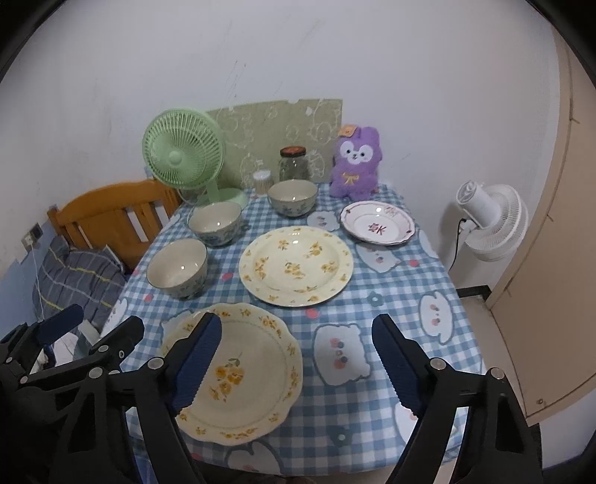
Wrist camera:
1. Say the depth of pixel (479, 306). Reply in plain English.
Pixel (479, 306) lies at roughly 1.080 m from the camera.
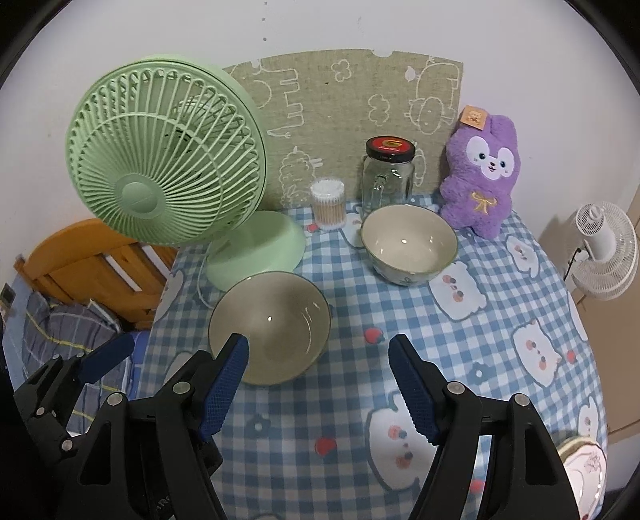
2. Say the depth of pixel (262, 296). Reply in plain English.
Pixel (262, 296) lies at roughly 0.276 m from the camera.
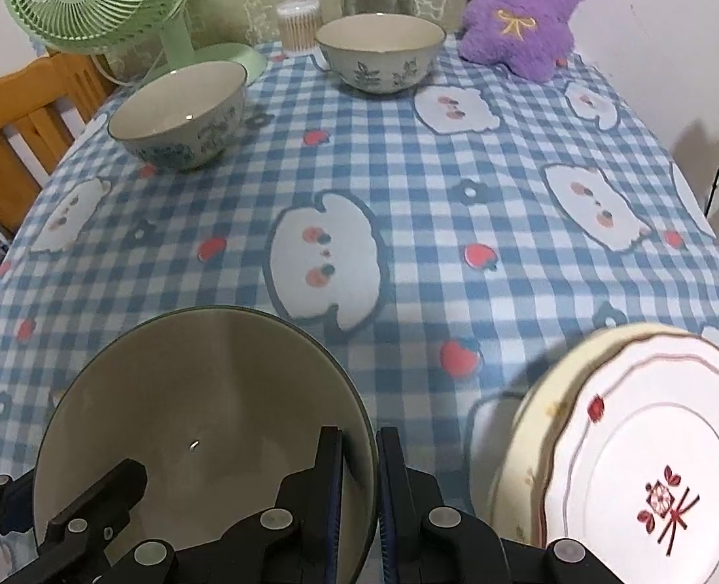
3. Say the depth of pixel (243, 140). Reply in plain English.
Pixel (243, 140) lies at roughly 0.349 m from the camera.
